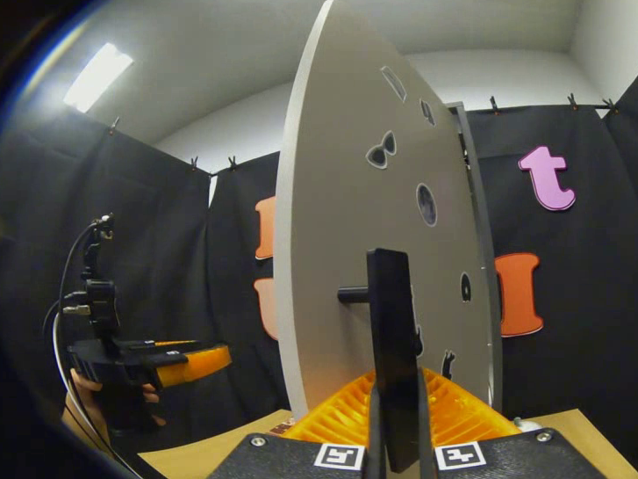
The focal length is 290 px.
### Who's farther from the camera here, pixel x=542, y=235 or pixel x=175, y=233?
pixel x=175, y=233

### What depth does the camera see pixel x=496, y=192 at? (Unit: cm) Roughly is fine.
85

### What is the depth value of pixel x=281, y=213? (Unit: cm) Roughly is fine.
14

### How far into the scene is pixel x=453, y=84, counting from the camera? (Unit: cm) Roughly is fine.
158

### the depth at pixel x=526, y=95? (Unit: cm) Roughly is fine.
130

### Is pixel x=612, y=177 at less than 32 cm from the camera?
Nope

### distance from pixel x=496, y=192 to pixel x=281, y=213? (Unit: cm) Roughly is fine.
98

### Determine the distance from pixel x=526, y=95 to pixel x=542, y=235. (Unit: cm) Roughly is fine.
142

